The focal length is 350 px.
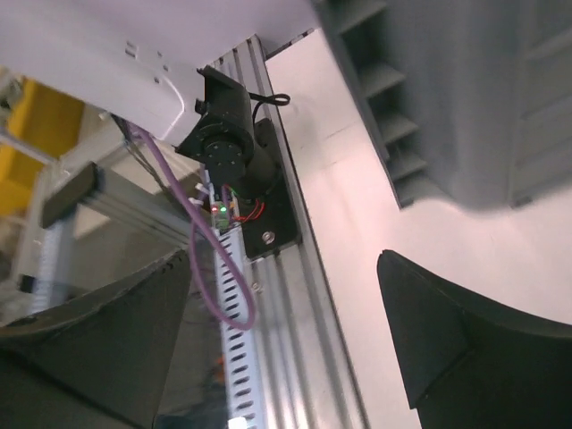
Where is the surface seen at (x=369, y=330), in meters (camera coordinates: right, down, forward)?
(0.072, 0.100, 0.306)

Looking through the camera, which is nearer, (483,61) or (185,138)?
(483,61)

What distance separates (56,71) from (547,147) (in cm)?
33.9

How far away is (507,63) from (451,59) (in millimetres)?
24

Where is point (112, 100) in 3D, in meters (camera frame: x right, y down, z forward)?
(-0.139, -0.093, 0.274)

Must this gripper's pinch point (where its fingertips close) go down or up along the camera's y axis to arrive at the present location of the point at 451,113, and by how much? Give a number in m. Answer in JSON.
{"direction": "up", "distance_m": 0.078}

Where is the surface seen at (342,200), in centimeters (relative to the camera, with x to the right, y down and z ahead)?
(6.0, -1.8, 37.6)

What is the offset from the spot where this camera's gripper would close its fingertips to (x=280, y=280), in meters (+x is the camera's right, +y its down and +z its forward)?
(-0.006, 0.050, 0.223)

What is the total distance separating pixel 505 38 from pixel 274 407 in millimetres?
320

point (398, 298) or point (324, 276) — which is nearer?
point (398, 298)

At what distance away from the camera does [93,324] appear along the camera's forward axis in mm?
77

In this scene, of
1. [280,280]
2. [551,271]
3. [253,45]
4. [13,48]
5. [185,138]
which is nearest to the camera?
[13,48]

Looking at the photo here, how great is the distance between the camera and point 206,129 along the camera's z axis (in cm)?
31.4

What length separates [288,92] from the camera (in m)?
0.497

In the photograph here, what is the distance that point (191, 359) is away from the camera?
38.0cm

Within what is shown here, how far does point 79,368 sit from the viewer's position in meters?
0.071

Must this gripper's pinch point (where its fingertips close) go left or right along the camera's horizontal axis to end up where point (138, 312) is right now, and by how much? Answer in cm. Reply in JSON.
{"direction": "left", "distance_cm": 4.1}

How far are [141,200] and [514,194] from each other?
0.495 meters

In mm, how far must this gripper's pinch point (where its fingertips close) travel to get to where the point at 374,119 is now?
126

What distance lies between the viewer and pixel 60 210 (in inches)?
24.32

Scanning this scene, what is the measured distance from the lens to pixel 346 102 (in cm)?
43.5

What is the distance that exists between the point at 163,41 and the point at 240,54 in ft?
0.426

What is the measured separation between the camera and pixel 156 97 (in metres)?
0.281

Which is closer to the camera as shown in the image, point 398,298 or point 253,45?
point 398,298

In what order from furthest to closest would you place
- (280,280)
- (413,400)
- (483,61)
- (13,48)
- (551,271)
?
(280,280)
(551,271)
(13,48)
(483,61)
(413,400)

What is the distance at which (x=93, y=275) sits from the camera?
0.529 metres

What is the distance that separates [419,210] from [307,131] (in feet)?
0.601
